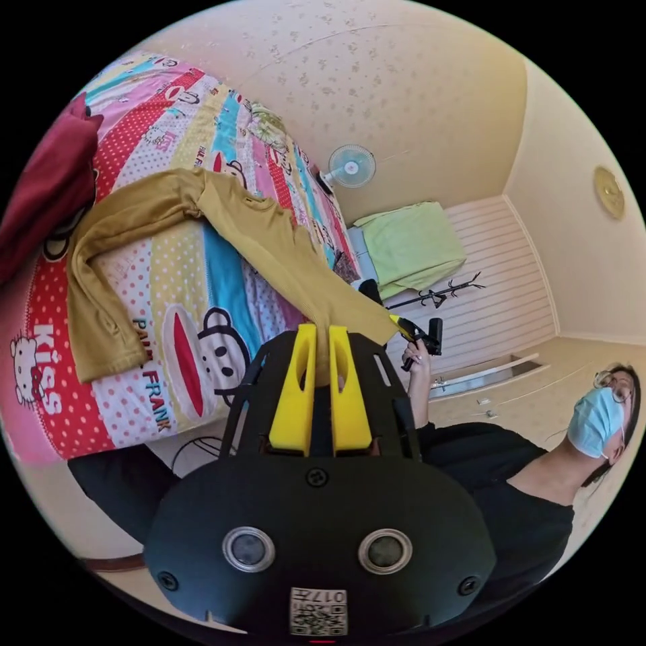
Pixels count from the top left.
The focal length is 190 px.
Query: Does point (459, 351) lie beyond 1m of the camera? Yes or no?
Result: yes
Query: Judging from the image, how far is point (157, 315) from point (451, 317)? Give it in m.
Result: 2.62m
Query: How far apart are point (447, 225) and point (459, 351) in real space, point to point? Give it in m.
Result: 1.58m
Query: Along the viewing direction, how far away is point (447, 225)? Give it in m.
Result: 1.79m
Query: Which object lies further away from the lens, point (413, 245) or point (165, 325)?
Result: point (413, 245)
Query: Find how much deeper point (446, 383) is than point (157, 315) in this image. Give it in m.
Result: 1.34m
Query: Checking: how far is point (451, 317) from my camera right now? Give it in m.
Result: 2.09m
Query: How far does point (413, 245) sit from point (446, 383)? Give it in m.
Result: 1.53m
